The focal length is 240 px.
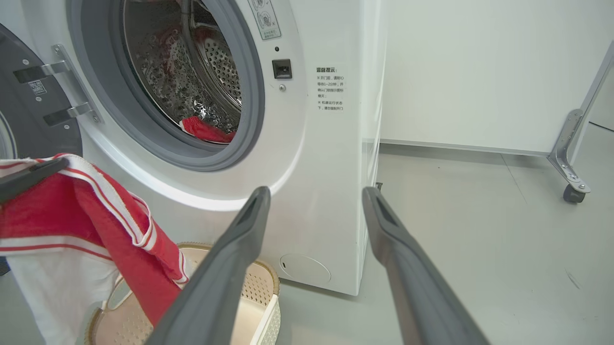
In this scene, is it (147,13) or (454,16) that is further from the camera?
(454,16)

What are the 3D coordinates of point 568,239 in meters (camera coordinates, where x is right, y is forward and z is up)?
(0.653, 0.561, -0.132)

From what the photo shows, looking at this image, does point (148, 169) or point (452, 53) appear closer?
point (148, 169)

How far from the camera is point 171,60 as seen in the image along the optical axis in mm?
616

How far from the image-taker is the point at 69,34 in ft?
1.094

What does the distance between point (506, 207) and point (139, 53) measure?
98.4cm

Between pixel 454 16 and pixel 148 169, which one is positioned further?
pixel 454 16

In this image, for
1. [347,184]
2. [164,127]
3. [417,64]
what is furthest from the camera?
[417,64]

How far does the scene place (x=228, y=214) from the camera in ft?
1.432

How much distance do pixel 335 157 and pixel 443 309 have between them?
24.9cm

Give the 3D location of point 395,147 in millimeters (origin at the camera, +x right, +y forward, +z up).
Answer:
(373, 1004, 172)

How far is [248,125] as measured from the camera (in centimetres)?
32.4

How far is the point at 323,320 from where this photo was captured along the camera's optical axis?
47.9 cm

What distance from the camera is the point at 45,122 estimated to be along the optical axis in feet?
1.157

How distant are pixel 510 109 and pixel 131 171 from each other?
3.269 feet

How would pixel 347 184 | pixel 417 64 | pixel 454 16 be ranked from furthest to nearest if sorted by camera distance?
pixel 417 64 → pixel 454 16 → pixel 347 184

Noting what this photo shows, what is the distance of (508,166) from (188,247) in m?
1.035

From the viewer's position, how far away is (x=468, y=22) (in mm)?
597

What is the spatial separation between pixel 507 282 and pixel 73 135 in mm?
888

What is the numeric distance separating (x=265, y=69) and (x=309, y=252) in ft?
1.011

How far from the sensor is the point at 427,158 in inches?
35.88

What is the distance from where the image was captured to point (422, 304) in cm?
6.3

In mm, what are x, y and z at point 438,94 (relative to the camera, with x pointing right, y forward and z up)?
(406, 729, 290)
